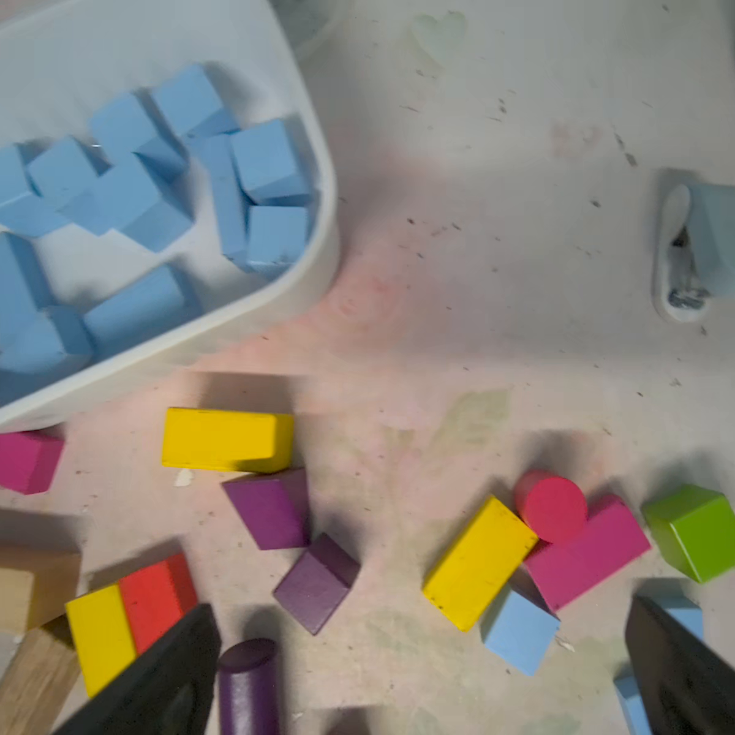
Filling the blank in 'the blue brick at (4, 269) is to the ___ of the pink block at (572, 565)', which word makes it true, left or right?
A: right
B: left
B
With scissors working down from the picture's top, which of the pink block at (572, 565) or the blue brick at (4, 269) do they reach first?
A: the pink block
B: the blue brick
B
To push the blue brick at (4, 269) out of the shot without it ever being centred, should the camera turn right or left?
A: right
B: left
A
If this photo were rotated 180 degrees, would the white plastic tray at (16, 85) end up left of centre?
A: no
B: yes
A
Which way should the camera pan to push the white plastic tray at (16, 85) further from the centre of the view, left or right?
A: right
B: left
A
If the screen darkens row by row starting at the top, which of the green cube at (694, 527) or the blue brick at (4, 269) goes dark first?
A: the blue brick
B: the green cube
A
